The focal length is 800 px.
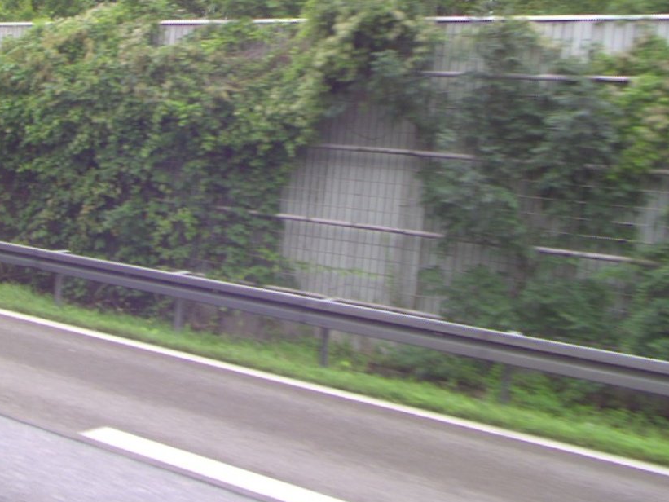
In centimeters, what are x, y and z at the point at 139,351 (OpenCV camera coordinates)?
(-211, 106, 856)

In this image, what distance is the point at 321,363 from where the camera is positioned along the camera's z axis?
10161mm

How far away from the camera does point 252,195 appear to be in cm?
1157

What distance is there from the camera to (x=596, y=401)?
10.3m

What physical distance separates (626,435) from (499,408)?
1.07 metres

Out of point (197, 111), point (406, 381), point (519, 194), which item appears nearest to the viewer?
point (406, 381)

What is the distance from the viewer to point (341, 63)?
401 inches

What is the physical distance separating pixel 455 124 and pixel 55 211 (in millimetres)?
6374

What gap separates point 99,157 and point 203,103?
6.73 ft

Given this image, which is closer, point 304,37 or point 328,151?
point 304,37

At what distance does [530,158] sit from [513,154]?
0.64 feet

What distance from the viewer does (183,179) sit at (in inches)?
470

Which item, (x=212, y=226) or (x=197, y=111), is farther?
(x=212, y=226)

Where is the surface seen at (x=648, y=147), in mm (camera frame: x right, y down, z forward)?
(3429, -1135, 9809)

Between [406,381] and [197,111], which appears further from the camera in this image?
[197,111]

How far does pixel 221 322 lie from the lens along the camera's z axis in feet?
39.8

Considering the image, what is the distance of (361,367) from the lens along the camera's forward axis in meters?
10.4

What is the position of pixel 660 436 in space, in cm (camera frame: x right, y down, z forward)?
(317, 177, 892)

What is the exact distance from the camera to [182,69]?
37.7 feet

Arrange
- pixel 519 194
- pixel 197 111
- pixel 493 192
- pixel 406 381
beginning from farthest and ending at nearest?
pixel 197 111 > pixel 519 194 > pixel 493 192 > pixel 406 381

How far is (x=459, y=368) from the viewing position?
10286mm

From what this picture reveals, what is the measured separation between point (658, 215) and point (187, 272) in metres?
6.23

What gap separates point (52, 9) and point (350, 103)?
7046 millimetres
